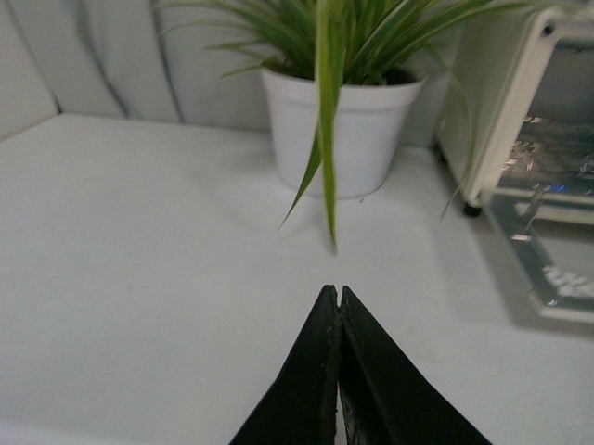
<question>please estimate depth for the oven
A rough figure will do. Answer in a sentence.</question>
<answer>That's 30 cm.</answer>
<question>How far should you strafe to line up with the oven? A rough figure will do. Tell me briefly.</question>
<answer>Looks like 17 cm to the right.</answer>
